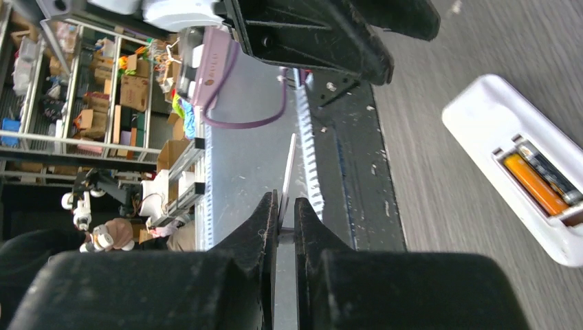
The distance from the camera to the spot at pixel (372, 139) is 31.6 cm.
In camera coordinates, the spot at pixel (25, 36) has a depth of 319.7 cm.
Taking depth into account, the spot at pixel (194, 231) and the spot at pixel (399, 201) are 63.5 cm apart.
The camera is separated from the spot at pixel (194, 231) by 78.5 cm.
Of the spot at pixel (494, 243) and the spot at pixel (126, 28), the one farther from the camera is the spot at pixel (126, 28).
